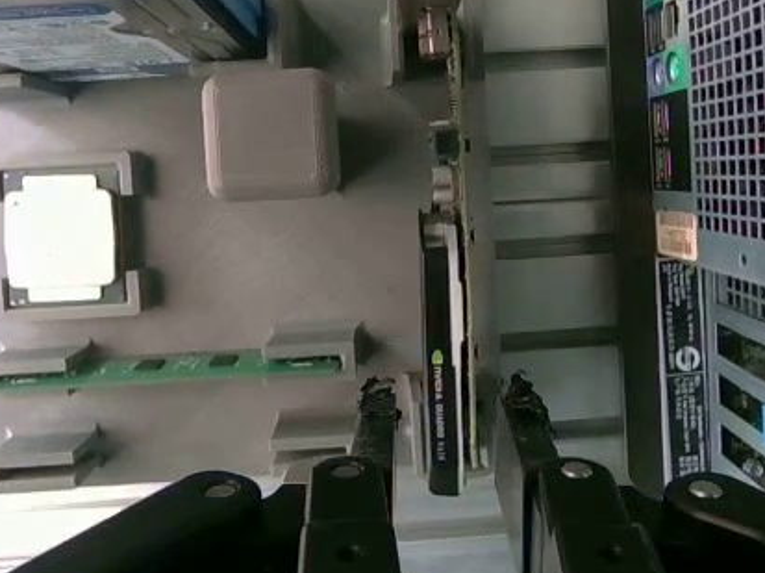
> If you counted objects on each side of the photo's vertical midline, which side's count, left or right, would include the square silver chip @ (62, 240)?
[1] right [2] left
[2]
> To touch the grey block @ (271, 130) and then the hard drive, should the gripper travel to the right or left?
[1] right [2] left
[2]
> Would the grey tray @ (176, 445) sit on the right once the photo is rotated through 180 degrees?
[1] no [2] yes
[2]
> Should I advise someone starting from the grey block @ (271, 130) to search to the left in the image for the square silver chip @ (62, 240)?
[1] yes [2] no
[1]
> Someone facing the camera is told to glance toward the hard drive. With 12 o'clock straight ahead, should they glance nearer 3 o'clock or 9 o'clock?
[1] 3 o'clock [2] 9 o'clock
[1]
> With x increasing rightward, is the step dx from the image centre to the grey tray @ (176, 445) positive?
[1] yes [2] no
[2]
